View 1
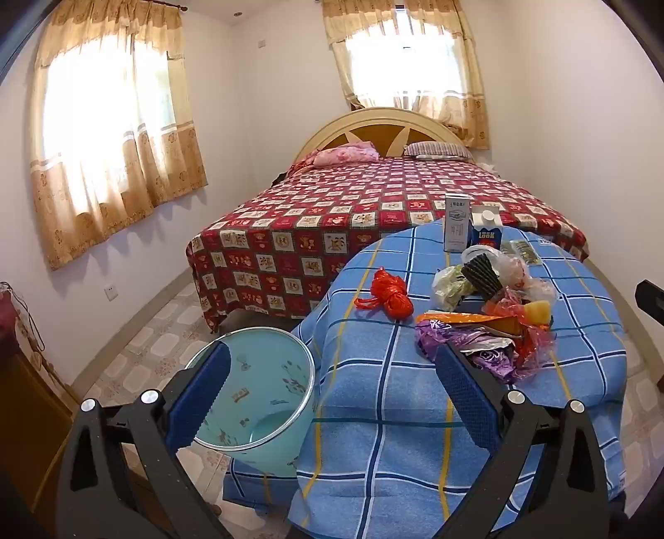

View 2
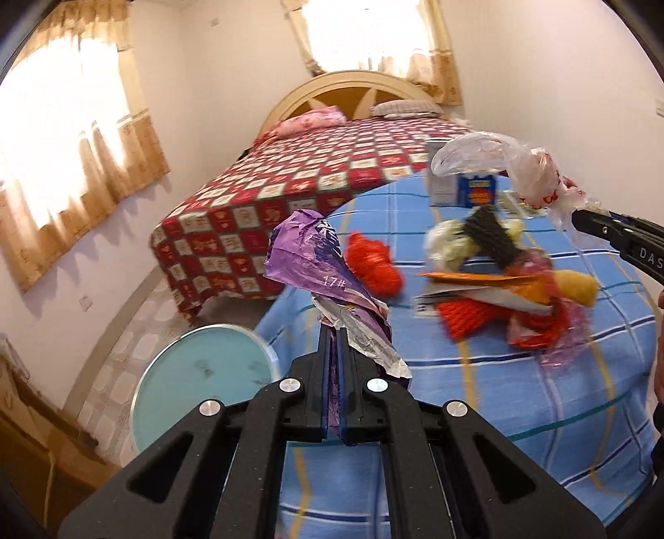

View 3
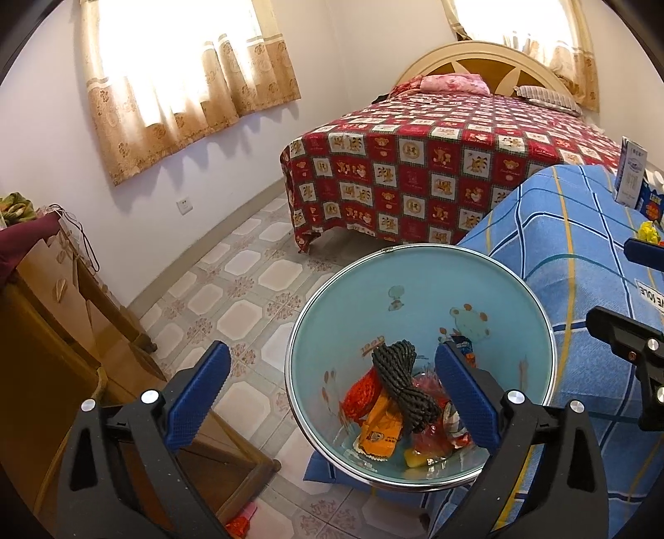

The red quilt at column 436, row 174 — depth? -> 0.686 metres
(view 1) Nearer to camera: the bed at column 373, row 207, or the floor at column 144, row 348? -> the bed
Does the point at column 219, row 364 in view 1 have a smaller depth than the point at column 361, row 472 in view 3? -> yes
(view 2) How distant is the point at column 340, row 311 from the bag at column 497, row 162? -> 0.152 metres
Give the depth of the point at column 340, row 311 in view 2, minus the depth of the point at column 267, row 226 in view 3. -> -1.492 metres
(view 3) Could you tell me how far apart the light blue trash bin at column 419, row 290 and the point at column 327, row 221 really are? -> 0.849 metres
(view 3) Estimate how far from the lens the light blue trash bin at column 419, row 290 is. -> 0.287 metres
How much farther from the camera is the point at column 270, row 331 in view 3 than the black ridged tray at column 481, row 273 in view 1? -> 0.667 metres
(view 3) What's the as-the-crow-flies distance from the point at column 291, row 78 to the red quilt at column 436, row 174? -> 1.652 metres
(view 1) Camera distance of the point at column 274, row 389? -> 0.477 metres
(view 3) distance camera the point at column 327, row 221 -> 1.091 metres
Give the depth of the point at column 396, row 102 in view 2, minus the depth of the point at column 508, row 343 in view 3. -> 1.686 metres
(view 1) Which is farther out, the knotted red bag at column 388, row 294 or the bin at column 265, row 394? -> the bin
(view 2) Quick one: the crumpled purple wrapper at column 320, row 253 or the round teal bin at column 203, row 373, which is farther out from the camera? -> the round teal bin
